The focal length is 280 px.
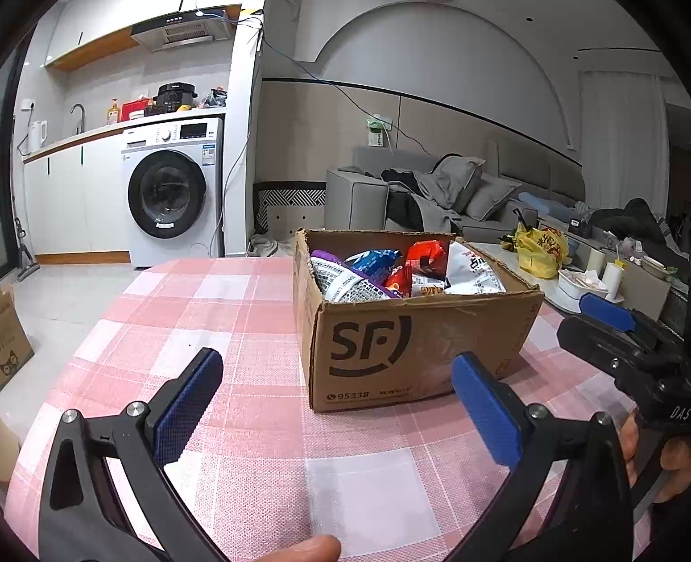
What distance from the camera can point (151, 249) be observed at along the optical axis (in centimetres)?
162.2

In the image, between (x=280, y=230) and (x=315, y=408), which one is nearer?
(x=315, y=408)

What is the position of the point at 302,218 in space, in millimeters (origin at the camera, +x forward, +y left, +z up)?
(2620, 422, 615)

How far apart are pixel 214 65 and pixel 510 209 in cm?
321.8

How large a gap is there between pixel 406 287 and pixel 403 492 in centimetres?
20.1

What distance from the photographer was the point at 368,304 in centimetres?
18.3

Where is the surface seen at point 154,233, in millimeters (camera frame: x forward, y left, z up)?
(1494, 1276, 312)

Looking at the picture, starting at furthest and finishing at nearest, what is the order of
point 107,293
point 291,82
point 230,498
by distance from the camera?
point 291,82
point 107,293
point 230,498

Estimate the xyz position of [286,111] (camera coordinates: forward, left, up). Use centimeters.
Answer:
(224.5, 56.1, 162.7)

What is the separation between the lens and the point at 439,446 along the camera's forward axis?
0.667 feet

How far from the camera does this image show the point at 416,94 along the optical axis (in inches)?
96.19

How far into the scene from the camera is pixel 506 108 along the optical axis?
2624mm

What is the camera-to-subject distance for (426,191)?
2.25 m

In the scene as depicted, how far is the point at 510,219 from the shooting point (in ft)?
7.86

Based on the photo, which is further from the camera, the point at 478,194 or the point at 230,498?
the point at 478,194

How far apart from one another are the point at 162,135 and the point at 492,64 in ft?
12.35

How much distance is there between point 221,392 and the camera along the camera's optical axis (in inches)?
9.46

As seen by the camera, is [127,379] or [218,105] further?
[218,105]

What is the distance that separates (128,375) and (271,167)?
2.57 m

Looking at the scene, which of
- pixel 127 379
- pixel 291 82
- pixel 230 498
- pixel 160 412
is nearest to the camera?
pixel 160 412

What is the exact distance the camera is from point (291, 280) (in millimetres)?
494

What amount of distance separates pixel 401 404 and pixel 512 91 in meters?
4.13

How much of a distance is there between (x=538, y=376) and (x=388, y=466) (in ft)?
0.83
